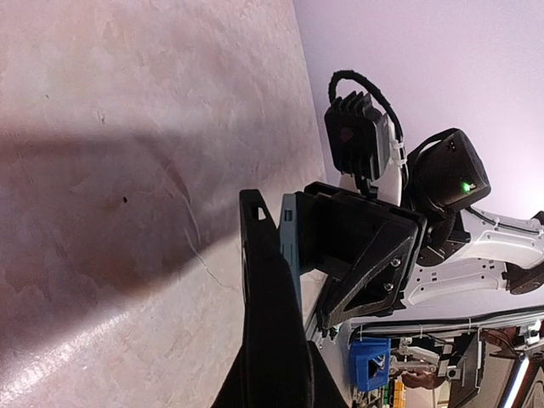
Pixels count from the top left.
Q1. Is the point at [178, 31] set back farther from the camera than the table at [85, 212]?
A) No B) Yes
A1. B

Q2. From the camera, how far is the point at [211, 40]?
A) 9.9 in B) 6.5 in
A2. A

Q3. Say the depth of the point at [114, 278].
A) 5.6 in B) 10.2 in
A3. A

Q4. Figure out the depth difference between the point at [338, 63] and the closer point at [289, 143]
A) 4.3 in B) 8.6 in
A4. B

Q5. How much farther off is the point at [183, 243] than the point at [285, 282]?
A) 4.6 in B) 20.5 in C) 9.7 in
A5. A

